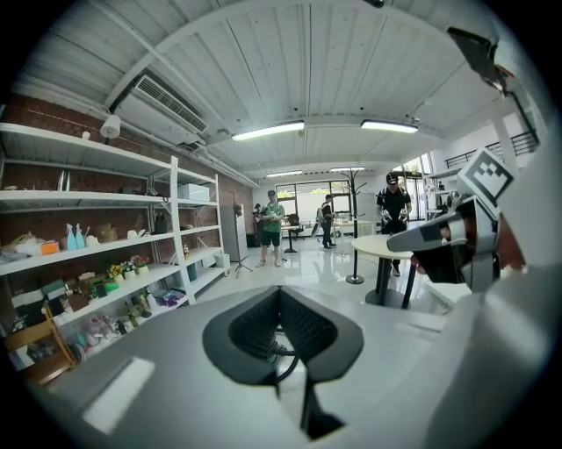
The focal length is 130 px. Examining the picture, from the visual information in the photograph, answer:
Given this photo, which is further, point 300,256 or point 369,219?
point 369,219

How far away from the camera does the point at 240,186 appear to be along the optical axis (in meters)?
4.677

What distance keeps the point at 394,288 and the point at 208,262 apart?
3367mm

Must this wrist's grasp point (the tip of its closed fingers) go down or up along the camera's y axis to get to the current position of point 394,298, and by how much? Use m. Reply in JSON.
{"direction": "down", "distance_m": 0.821}

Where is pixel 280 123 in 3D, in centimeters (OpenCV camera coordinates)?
(0.6, -151.1, 167.5)

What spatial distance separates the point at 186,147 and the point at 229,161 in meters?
1.648

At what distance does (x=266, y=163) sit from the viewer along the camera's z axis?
3888 millimetres

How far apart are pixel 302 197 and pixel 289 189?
0.630 meters

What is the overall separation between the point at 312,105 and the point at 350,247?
3524mm

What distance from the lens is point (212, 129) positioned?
2.000 metres

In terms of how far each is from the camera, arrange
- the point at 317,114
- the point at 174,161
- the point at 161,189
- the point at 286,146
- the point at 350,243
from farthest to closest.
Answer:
the point at 350,243
the point at 286,146
the point at 317,114
the point at 161,189
the point at 174,161

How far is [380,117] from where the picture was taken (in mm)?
1683

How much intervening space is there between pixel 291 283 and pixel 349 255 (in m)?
1.757

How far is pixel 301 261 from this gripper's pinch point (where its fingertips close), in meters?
2.937

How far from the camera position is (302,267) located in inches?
101.41

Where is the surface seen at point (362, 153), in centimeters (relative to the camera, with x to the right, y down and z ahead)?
(247.8, -219.6, 335.5)

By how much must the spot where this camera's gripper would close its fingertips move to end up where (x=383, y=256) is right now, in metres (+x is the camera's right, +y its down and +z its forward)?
(0.799, 0.191, 0.766)

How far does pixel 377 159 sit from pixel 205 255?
5.191 metres

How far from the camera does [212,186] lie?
3.002m

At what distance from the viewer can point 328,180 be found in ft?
16.774

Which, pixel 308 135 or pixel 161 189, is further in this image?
pixel 308 135

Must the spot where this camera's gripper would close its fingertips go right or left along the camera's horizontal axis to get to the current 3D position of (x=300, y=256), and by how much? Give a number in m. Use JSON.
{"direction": "right", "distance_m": 0.512}

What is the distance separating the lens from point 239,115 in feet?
5.796

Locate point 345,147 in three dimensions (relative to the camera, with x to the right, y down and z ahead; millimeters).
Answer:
(1768, -2110, 3088)

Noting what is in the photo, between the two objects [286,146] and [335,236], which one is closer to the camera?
[286,146]

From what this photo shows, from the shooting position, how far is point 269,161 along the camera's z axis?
3.870 meters

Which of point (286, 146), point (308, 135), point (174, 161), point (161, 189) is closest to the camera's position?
point (174, 161)
